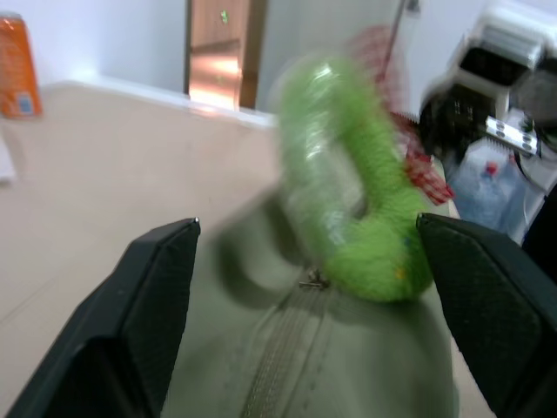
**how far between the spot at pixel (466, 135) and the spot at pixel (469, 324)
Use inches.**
The spot at pixel (466, 135) and the spot at pixel (469, 324) are 8.3 inches apart.

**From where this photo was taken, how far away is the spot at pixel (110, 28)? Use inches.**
Along the camera's viewing axis, the spot at pixel (110, 28) is 31.3 inches out.

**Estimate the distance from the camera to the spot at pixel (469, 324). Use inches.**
The distance from the camera to the spot at pixel (469, 324) is 3.0 inches.

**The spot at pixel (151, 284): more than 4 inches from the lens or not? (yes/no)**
no

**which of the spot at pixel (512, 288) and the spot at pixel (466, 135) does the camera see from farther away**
Of the spot at pixel (512, 288) and the spot at pixel (466, 135), the one farther from the camera is the spot at pixel (466, 135).

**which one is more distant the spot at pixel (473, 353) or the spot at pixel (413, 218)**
Comparing how far the spot at pixel (473, 353) and the spot at pixel (413, 218) are from the camera, the farther is the spot at pixel (413, 218).

